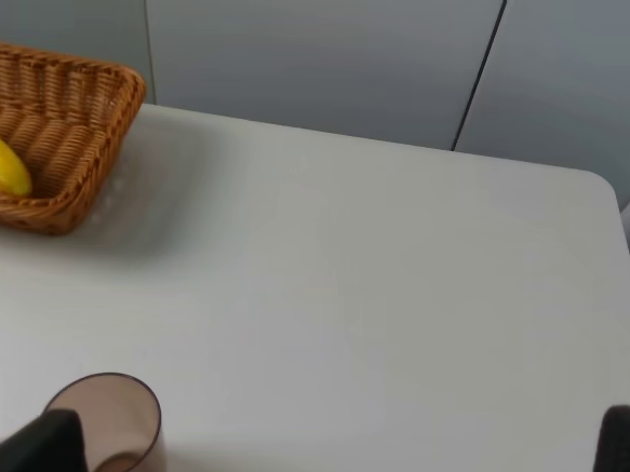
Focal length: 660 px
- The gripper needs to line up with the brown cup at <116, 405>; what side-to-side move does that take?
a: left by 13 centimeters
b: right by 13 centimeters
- a: left by 13 centimeters
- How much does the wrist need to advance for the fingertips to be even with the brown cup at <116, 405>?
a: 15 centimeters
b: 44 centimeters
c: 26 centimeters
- c: 26 centimeters
